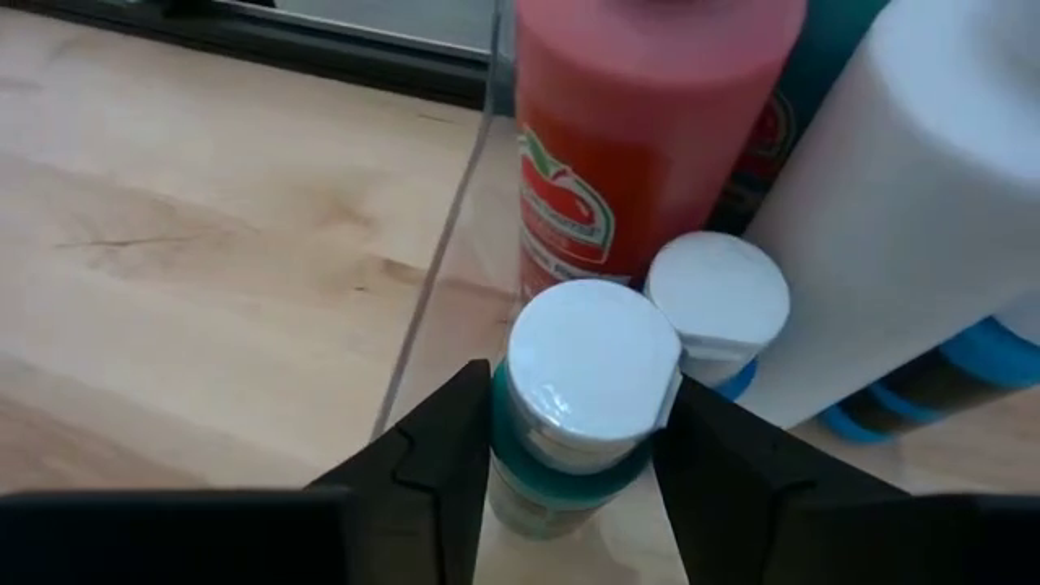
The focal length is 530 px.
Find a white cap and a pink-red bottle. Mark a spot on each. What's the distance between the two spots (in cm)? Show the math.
White cap: at (593, 342), depth ~ 8.6 cm
Pink-red bottle: at (647, 73), depth ~ 8.1 cm
Offset across the image ~ 4.3 cm
Depth offset = 8.6 - 8.1 = 0.5 cm
Total distance = sqrt(offset across the image**2 + depth offset**2) = sqrt(4.3**2 + 0.5**2) = 4.3 cm
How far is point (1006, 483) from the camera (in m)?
0.180
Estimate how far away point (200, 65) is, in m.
0.291
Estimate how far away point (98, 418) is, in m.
0.199
